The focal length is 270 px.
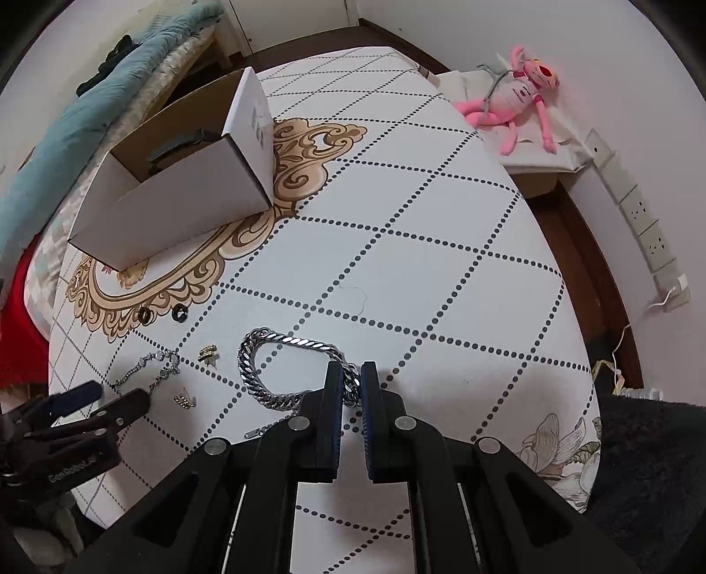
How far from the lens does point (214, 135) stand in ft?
0.581

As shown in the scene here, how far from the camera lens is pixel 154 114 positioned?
1.788ft

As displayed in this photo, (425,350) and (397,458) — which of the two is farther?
(425,350)

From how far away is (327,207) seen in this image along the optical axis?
0.173 meters

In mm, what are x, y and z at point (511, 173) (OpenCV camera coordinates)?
(348, -274, 470)

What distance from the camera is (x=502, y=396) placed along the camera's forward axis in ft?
0.401

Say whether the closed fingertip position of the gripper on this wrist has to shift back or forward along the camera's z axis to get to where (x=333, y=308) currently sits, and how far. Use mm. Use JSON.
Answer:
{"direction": "forward", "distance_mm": 22}

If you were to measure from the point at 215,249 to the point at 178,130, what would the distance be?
0.146 meters

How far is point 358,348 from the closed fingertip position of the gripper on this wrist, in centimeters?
1.7

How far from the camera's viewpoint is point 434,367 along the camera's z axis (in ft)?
0.437

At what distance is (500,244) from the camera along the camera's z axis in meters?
0.148

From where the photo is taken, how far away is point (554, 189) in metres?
0.570

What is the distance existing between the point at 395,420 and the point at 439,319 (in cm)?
8.0

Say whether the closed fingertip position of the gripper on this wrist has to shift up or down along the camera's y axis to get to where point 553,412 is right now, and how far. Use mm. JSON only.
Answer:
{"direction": "down", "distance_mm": 27}

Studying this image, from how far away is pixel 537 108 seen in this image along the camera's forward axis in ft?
1.396

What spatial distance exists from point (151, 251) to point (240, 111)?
0.138 metres

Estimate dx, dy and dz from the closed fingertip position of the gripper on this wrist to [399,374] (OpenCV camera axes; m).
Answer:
(0.024, 0.002, 0.006)

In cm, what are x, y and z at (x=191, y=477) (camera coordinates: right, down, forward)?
(-3.9, 4.3, 4.7)

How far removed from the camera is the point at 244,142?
13.4 cm

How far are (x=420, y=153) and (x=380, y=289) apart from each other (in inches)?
4.48

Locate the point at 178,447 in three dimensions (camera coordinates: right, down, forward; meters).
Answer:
(-0.116, 0.099, 0.136)

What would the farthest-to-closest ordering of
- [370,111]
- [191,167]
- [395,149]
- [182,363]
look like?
[370,111] > [395,149] > [182,363] > [191,167]

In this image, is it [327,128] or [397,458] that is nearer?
[397,458]

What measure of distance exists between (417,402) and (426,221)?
10.7cm

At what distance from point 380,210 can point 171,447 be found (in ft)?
0.704

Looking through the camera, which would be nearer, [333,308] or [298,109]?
[333,308]

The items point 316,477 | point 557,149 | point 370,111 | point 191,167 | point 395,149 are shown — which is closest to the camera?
point 316,477
